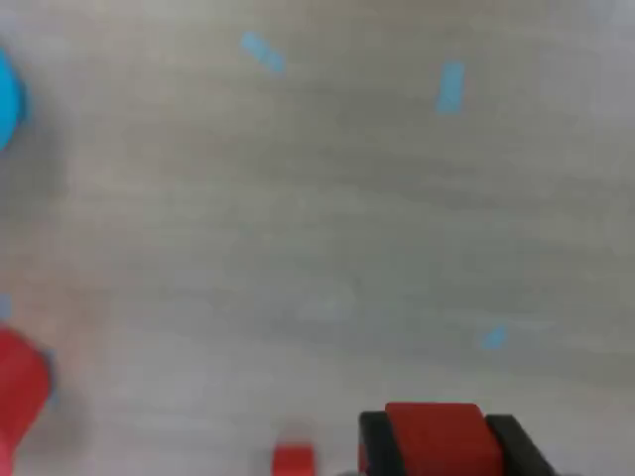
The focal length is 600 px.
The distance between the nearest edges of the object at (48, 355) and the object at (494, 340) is 256 millimetres.
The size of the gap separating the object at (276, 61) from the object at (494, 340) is 188 millimetres.
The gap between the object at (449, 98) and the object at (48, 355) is 265 millimetres.
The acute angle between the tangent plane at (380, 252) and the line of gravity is 90°.
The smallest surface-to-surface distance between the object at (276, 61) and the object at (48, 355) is 217 millimetres.
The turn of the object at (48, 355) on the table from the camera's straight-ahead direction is 1°.
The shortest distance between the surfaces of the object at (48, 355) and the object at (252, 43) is 217 millimetres.
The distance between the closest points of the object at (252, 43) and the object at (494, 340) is 198 millimetres.
